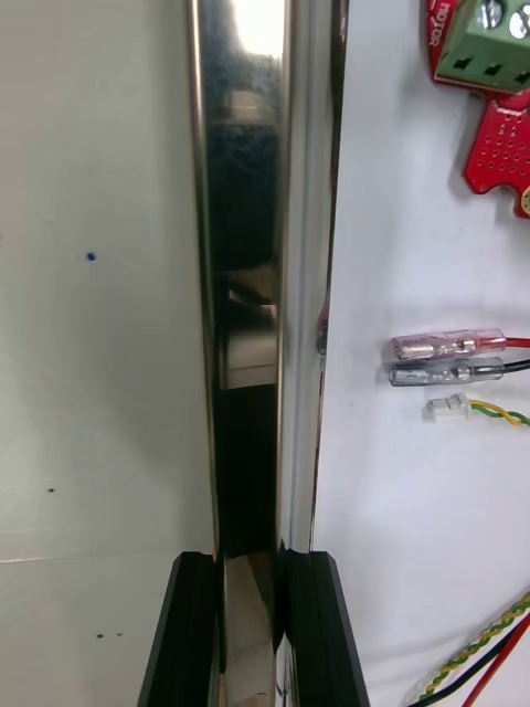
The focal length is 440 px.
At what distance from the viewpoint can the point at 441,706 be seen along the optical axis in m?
0.215

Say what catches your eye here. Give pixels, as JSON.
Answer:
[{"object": "metal tray", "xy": [248, 276]}, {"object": "round red circuit board", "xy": [496, 145]}]
